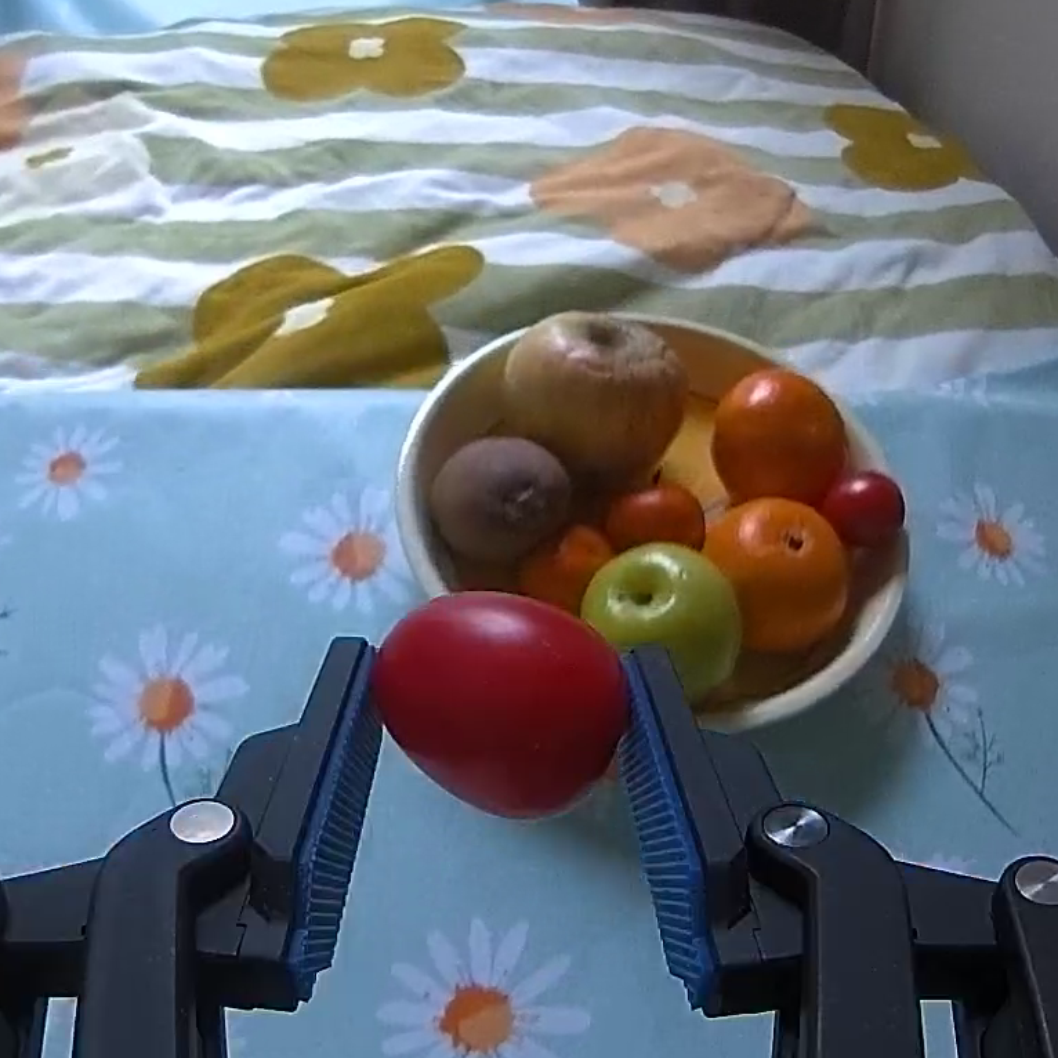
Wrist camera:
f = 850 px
I'd like to know which is nearer the camera: the red tomato located at (x=503, y=696) or the kiwi.
the red tomato
How far away from the viewer does the bowl sit? No need to be exact.
11 in
Test: the kiwi width greater than 3 in? Yes or no?
no
check: width of the red tomato located at (x=503, y=696) < 2 in? Yes or no?
yes
Tell me how far it is between the bowl located at (x=818, y=677) and the red tomato located at (x=503, y=696). No need to be exact.
8 in
